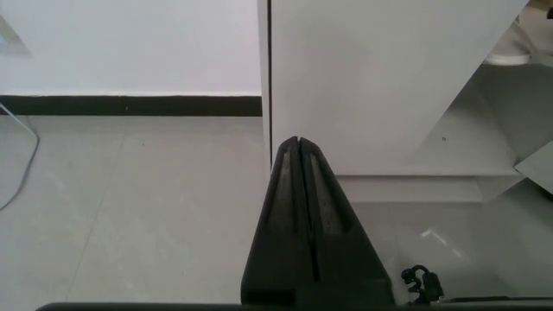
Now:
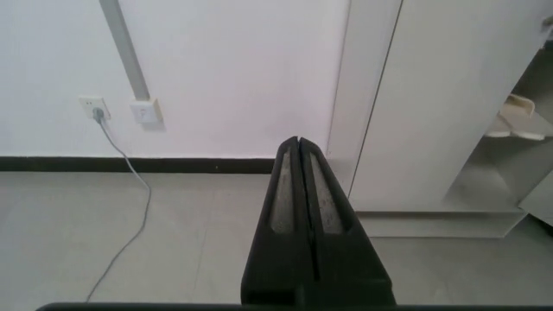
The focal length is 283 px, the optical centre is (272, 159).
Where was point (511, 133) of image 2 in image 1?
[531, 59]
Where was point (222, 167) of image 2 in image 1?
[132, 107]
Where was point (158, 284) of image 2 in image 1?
[30, 264]
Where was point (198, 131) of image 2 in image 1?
[81, 58]
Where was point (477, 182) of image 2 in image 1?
[464, 133]
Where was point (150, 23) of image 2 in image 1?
out of view
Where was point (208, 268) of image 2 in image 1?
[98, 242]
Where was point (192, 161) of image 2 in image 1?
[89, 100]
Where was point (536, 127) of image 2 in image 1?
out of view
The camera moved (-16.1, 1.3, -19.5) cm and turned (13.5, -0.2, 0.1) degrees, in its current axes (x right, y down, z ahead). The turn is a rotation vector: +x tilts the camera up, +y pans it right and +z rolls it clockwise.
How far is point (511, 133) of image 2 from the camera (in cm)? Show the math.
In image 1: (531, 59)
Lens distortion: too large to triangulate
Estimated depth ~ 53.1 cm
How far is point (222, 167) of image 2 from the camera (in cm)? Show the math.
In image 1: (132, 107)
Lens distortion: small
With the camera's turn undone = (132, 107) rotated by (-13.5, 0.2, -0.1) degrees = (135, 175)
Parallax in x = 135 - 222 = -87 px
Pixels from centre = 135 - 272 = -137 px
Depth = (focal length * move right - pixels from centre * move ahead) / parallax = (283 * (-16.1) - (-137) * (-19.5)) / (-87) = (-4556.3 - 2671.5) / (-87) = -7227.8 / (-87) = 83.1 cm
